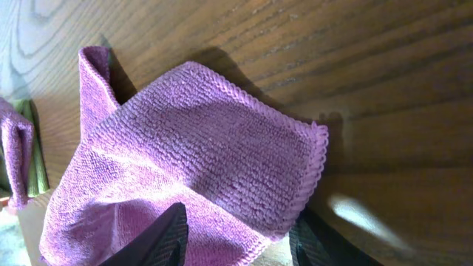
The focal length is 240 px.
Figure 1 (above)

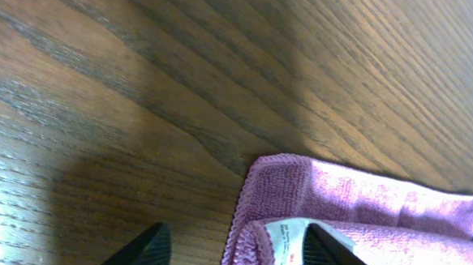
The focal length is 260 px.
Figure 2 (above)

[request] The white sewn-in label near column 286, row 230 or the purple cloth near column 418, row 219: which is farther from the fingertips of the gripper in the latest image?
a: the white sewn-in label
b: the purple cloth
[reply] b: the purple cloth
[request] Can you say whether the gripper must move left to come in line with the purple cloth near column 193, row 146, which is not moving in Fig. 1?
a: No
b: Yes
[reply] b: Yes
